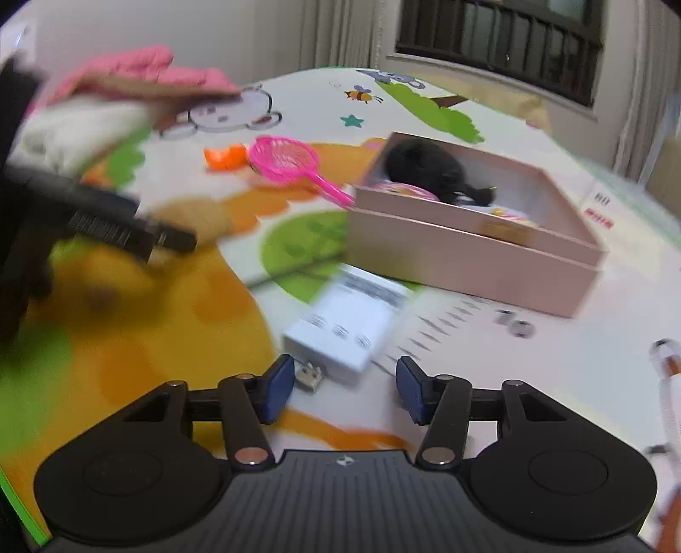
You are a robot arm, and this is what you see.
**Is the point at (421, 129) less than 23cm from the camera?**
No

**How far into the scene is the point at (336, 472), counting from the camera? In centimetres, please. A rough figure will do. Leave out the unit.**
5

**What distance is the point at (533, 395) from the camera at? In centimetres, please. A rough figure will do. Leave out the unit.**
8

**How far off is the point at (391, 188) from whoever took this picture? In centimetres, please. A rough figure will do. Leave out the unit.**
26

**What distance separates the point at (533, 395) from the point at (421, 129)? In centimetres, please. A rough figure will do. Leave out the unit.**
60

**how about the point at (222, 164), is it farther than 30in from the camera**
No

